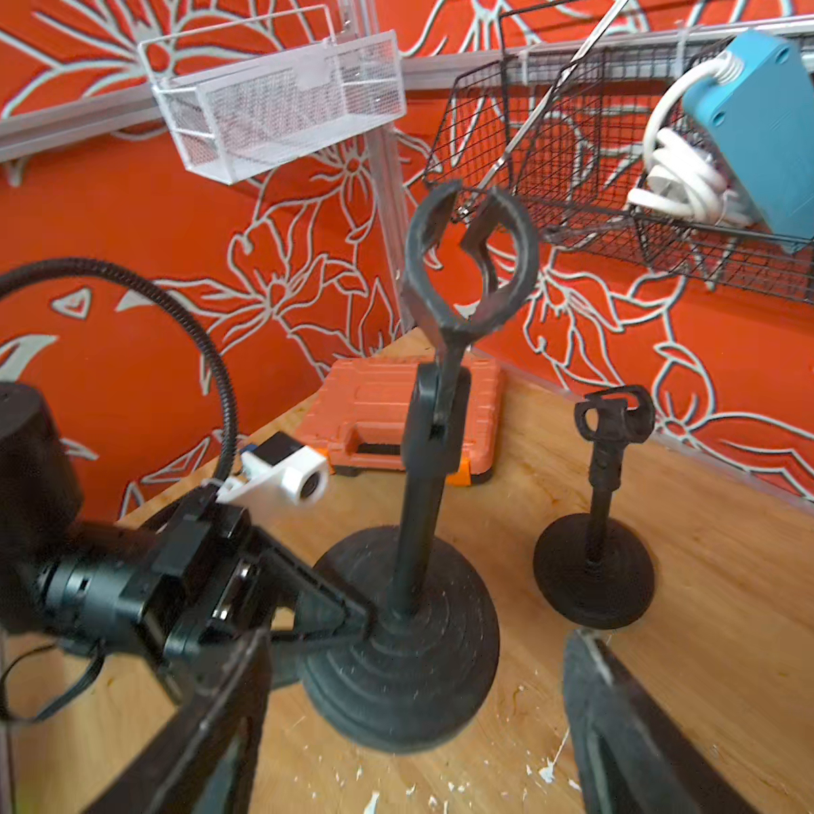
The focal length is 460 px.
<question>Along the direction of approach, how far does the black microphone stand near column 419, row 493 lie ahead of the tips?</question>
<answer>About 3.4 inches.</answer>
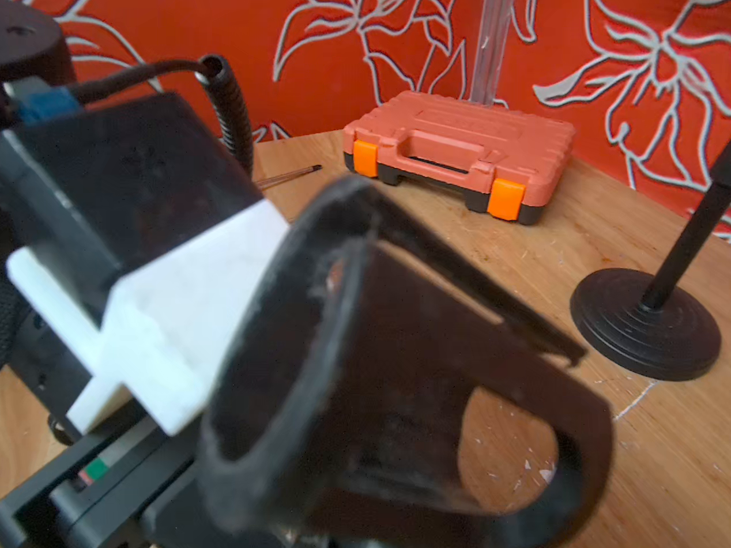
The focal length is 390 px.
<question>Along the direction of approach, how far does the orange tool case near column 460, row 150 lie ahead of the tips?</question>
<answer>About 17.0 inches.</answer>
